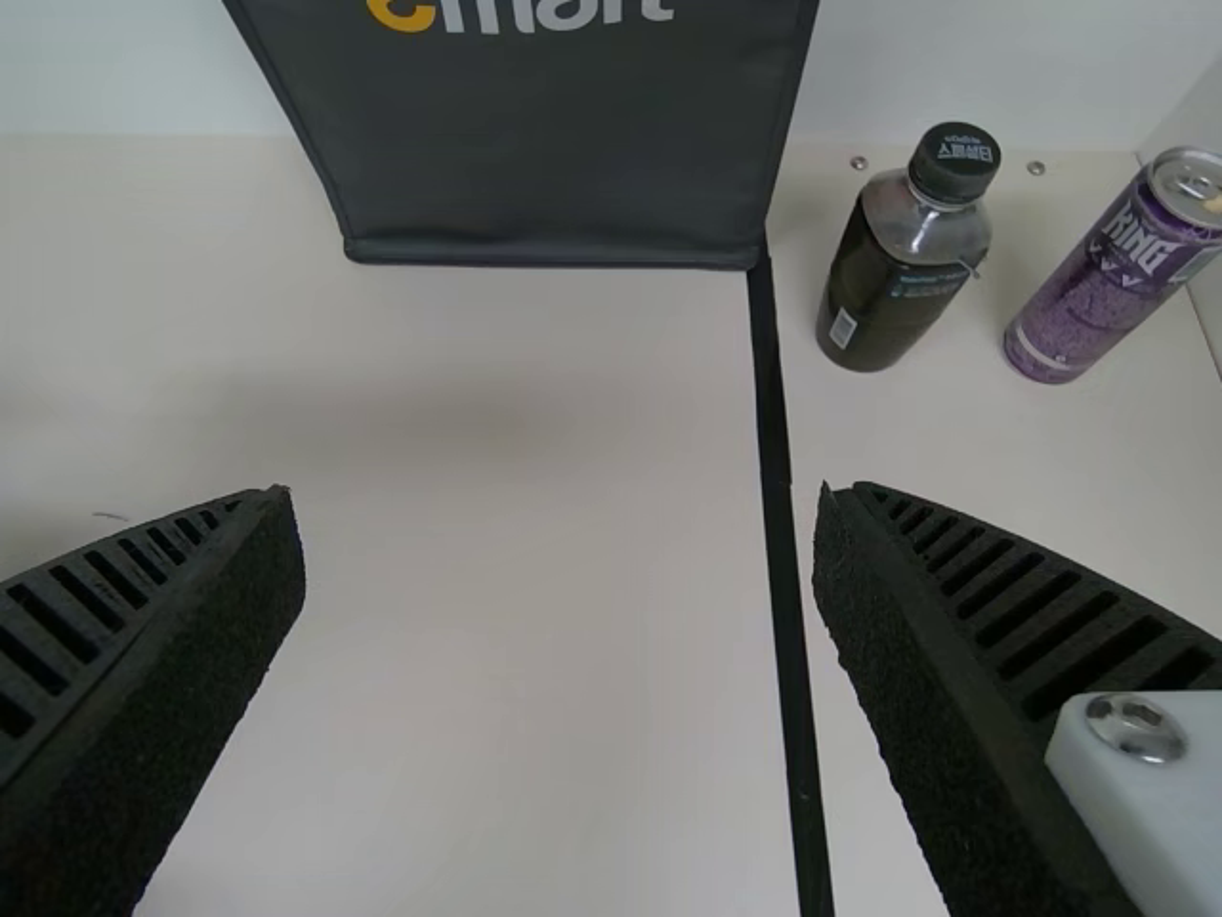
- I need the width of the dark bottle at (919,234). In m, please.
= 0.072
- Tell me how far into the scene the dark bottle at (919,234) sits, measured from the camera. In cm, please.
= 39.3
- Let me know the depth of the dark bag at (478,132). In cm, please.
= 44.7
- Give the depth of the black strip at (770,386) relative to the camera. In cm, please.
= 50.4
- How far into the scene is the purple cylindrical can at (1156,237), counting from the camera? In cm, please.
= 38.1
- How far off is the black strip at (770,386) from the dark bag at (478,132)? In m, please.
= 0.244
